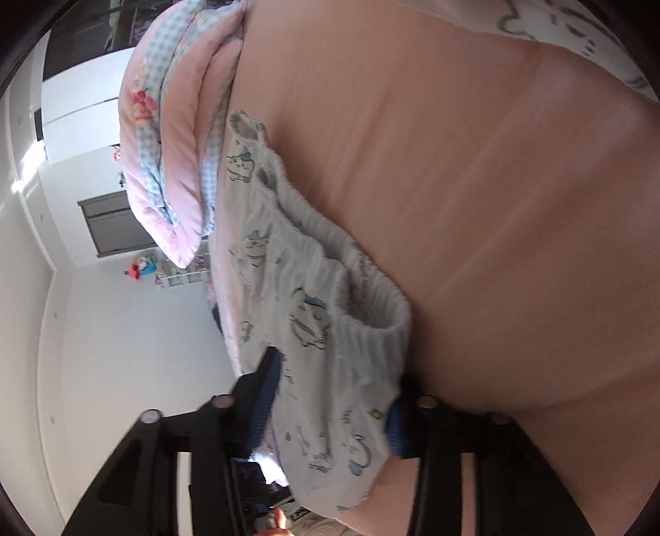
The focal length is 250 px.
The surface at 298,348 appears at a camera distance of 14 centimetres.
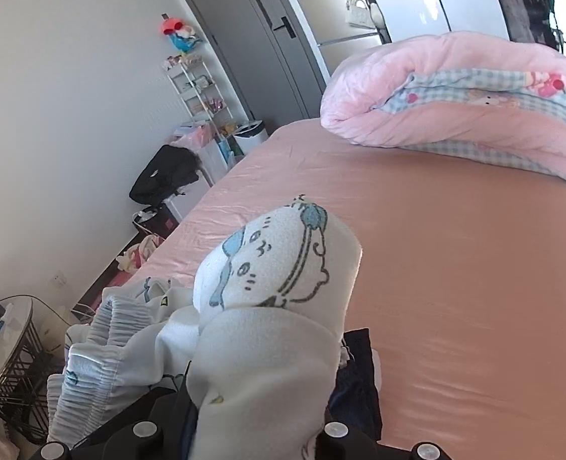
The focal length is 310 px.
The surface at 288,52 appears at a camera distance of 248 centimetres.
